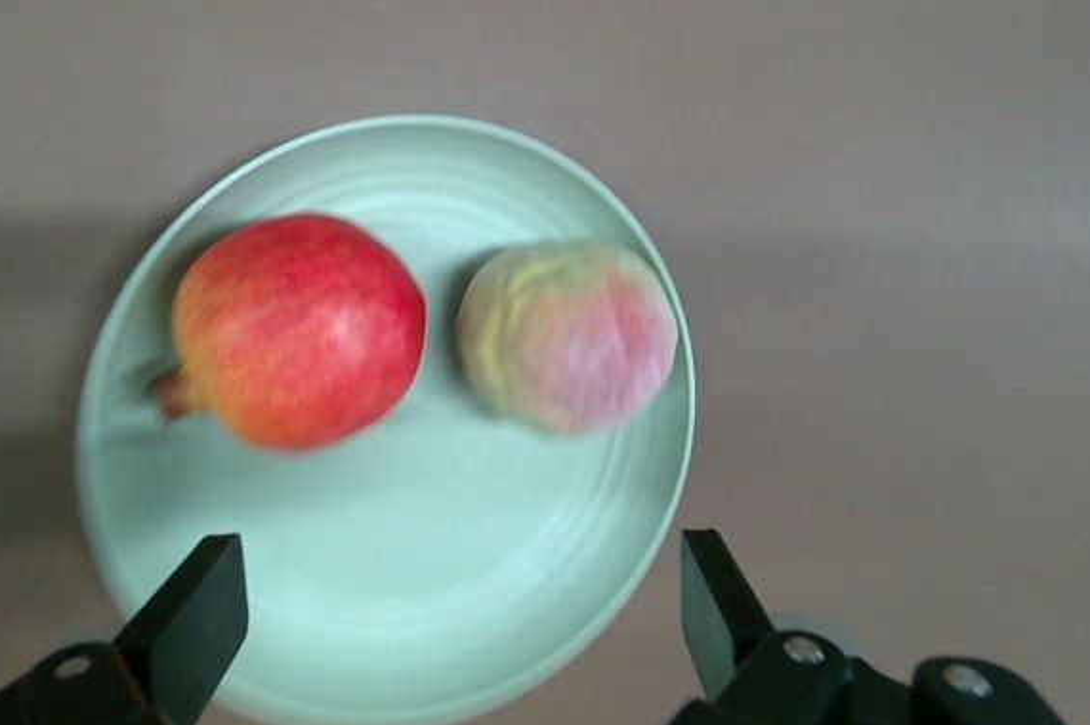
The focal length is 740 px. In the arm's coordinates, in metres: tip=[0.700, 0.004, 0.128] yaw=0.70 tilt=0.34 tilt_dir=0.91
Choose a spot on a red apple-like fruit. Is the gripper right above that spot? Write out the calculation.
Red apple-like fruit: pixel (296, 329)
Spot straight below the gripper: (374, 417)
Gap right in the picture ~ -0.031 m
Gap up in the picture ~ 0.043 m
Picture right, in the arm's axes = (cos(yaw), sin(yaw)) = (cos(0.70), sin(0.70)) = (0.765, 0.644)
Picture up, in the arm's axes = (-sin(yaw), cos(yaw)) = (-0.644, 0.765)
Move = gap right * picture right + gap up * picture up = -0.031 * (0.765, 0.644) + 0.043 * (-0.644, 0.765) = (-0.051, 0.013) m
New position = tip + move = (0.700, 0.004) + (-0.051, 0.013) = (0.649, 0.017) m
Length of the move = sqrt((-0.051)**2 + 0.013**2) = 0.053 m
Lined up (within 0.02 m)? 0.053 >= 0.02, so no
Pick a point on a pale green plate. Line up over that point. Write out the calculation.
Pale green plate: pixel (413, 626)
Spot straight below the gripper: (374, 417)
Gap right in the picture ~ 0.012 m
Gap up in the picture ~ -0.083 m
Picture right, in the arm's axes = (cos(yaw), sin(yaw)) = (cos(0.70), sin(0.70)) = (0.765, 0.644)
Picture up, in the arm's axes = (-sin(yaw), cos(yaw)) = (-0.644, 0.765)
Move = gap right * picture right + gap up * picture up = 0.012 * (0.765, 0.644) + (-0.083) * (-0.644, 0.765) = (0.063, -0.056) m
New position = tip + move = (0.700, 0.004) + (0.063, -0.056) = (0.763, -0.052) m
Length of the move = sqrt(0.063**2 + (-0.056)**2) = 0.084 m
Lined up to begin with (within 0.02 m)? 0.084 >= 0.02, so no
